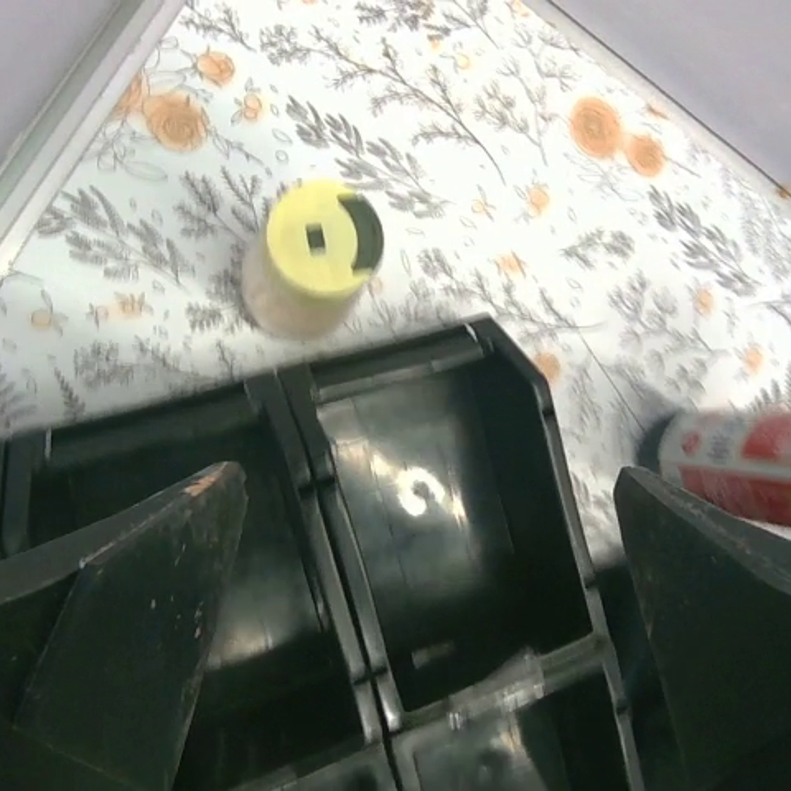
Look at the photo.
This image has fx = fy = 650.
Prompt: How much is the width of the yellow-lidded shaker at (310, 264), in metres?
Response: 0.043

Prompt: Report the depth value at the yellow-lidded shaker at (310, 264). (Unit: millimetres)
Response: 254

